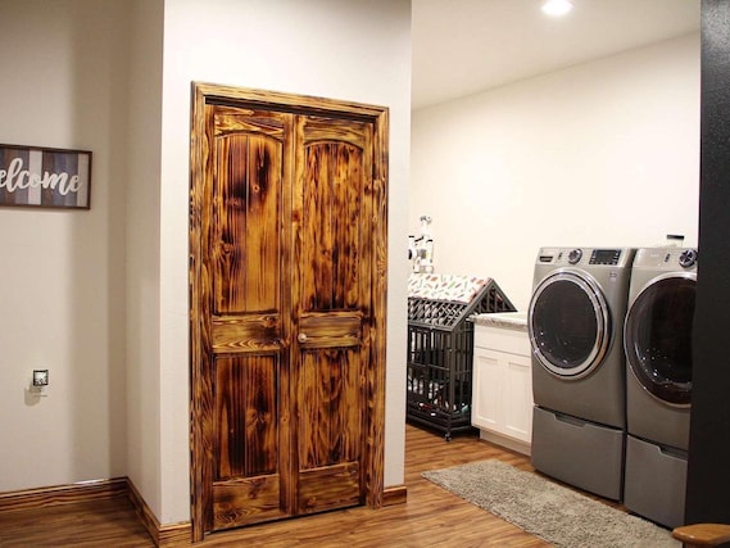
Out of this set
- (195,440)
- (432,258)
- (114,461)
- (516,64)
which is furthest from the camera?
(432,258)

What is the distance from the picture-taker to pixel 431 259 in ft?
20.0

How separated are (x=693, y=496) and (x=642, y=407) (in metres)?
0.82

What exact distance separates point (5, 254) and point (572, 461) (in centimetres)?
329

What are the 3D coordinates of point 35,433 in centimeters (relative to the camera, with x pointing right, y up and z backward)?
(-171, -82, -328)

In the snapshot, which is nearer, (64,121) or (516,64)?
(64,121)

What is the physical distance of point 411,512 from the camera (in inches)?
132

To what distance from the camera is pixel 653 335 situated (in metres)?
3.34

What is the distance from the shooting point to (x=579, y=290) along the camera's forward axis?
3723 mm

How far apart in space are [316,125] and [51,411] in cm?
202

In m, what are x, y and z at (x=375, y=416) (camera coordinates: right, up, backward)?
(0.05, -0.75, -3.39)

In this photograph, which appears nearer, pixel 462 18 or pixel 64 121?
pixel 64 121

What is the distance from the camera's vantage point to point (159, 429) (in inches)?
114

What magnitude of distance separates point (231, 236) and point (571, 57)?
10.1 ft

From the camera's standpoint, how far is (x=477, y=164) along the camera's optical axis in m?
5.87

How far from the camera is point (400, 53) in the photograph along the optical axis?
344 cm

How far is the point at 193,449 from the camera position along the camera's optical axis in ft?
9.61

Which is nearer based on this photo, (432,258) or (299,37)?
(299,37)

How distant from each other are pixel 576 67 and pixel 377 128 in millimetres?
2333

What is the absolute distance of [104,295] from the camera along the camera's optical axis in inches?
135

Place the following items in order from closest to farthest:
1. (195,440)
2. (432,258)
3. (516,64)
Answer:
(195,440), (516,64), (432,258)

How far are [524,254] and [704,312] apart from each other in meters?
2.93

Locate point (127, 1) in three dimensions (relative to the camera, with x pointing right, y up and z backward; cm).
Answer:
(-130, 148, -348)
